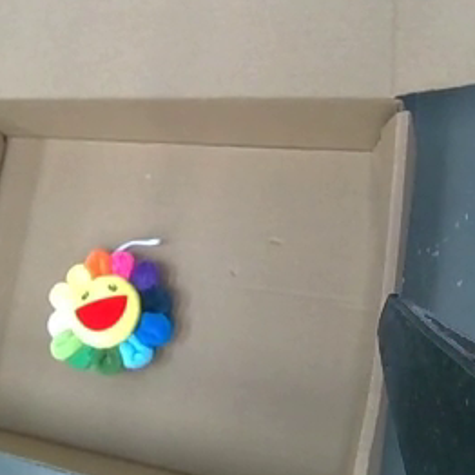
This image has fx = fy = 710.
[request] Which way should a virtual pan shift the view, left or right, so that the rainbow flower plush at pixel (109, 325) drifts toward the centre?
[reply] left
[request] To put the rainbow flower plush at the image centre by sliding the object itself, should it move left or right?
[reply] right
